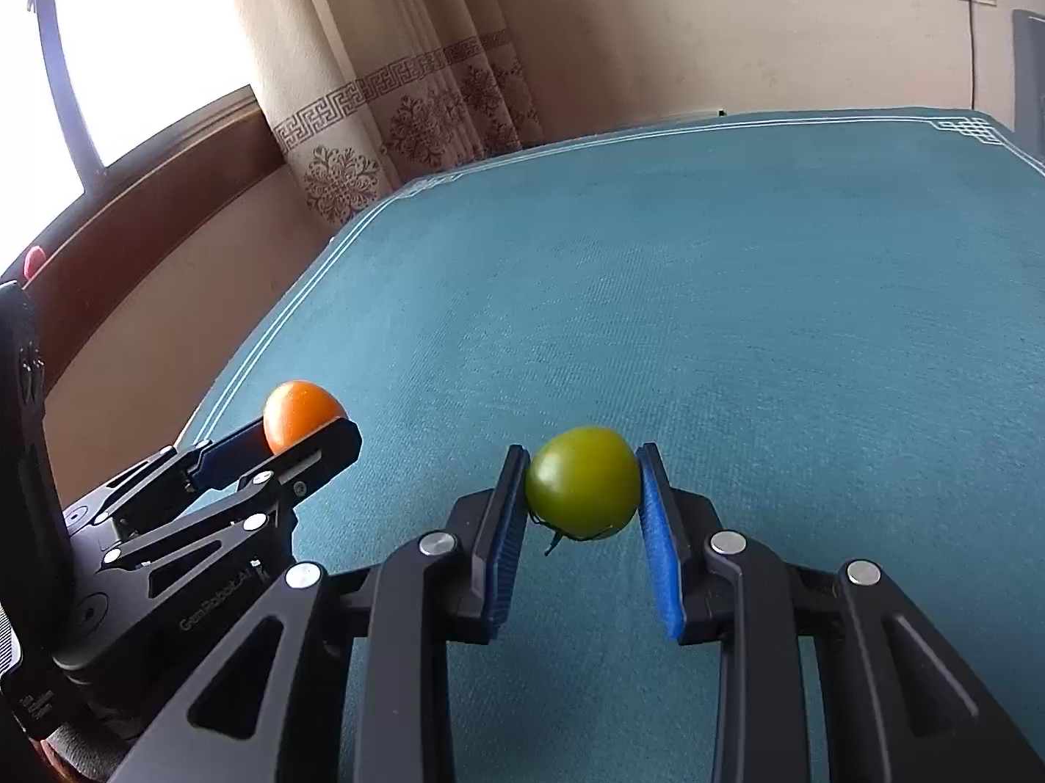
Is the green tomato at [584, 475] skinnier than 4.7 centimetres?
Answer:
Yes
What displacement of the orange fruit at [299, 409], in camera-frame left/right, up/down and forward/back, would make it coincide with the green tomato at [584, 475]?
Answer:
11.0 centimetres right, 0.5 centimetres down, 4.6 centimetres back
